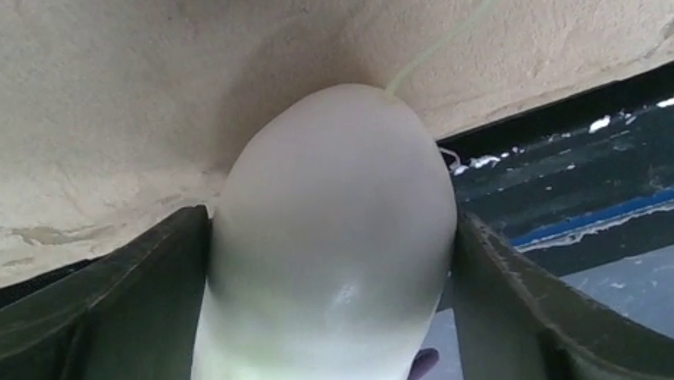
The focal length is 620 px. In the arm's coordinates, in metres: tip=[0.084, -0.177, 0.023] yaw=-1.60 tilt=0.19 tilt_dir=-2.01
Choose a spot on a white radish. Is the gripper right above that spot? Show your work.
White radish: pixel (325, 258)
Going straight down, the gripper lands at: (329, 219)
Error right in the picture ≈ -0.004 m
Error up in the picture ≈ 0.021 m (as if seen from straight overhead; perspective puts the point's pixel below the landing spot)
Picture right, in the arm's axes = (cos(yaw), sin(yaw)) = (cos(-1.60), sin(-1.60)) = (-0.029, -1.000)
Picture up, in the arm's axes = (-sin(yaw), cos(yaw)) = (1.000, -0.029)
Move = error right × picture right + error up × picture up = -0.004 × (-0.029, -1.000) + 0.021 × (1.000, -0.029) = (0.021, 0.003) m
New position = tip + move = (0.084, -0.177) + (0.021, 0.003) = (0.105, -0.174) m
Distance to move = √(0.021² + 0.003²) = 0.021 m
Lined up (within 0.02 m)? 0.021 ≥ 0.02, so no
